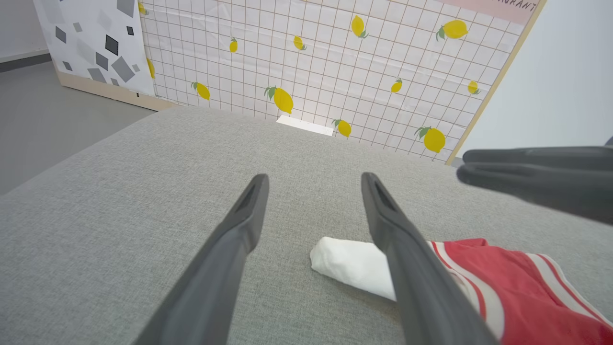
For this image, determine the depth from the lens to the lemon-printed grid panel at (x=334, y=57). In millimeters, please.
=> Its depth is about 791 mm.
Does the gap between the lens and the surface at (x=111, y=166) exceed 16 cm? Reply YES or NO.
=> YES
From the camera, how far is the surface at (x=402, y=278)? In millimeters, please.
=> The depth is 67 mm.
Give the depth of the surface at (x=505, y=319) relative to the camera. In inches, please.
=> I'd estimate 5.3 in.
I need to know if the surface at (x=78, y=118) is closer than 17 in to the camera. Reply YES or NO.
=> NO
